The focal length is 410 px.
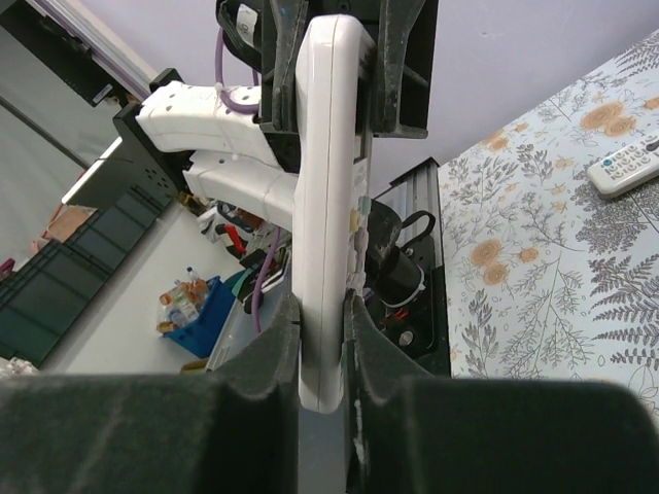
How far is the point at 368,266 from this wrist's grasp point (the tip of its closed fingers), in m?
0.30

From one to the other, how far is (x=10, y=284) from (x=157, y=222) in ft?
2.89

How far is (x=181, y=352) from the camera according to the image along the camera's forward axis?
245.7 cm

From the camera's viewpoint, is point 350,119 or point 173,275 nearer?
point 350,119

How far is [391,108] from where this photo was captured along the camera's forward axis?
0.12 m

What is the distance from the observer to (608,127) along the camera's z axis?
0.46 meters

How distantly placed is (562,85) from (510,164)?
0.17 meters

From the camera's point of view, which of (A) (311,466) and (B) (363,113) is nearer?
(B) (363,113)

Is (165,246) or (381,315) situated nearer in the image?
(381,315)

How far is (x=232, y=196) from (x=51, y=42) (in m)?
0.53

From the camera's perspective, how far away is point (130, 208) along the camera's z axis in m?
2.60

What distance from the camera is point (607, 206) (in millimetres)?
393

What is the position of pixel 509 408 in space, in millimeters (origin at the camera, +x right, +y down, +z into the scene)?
(15, 13, 33)

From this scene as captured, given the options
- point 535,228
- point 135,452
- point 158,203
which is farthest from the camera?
point 158,203

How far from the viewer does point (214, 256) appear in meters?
2.84

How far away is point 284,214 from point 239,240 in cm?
69.8

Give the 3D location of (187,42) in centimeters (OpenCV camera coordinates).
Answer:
(-22.9, -33.7, 64.6)

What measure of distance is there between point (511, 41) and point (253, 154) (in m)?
0.44

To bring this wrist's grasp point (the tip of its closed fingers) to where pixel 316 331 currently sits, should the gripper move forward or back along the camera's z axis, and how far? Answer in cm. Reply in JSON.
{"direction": "back", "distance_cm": 1.8}

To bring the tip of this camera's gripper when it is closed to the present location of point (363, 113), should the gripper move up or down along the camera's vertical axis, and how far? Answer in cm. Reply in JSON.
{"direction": "up", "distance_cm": 6.2}

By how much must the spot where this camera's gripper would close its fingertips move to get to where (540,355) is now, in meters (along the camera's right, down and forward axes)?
(0.181, 0.070, 0.193)

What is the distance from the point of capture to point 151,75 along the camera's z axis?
68.5 cm

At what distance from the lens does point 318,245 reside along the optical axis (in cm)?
12.3

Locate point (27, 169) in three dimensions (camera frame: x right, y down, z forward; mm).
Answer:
(-1836, -499, 2426)

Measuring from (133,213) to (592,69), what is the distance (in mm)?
2617

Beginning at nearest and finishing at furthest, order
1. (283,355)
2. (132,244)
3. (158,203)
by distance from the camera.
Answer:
(283,355) → (132,244) → (158,203)

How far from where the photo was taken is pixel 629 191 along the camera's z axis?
0.39 meters
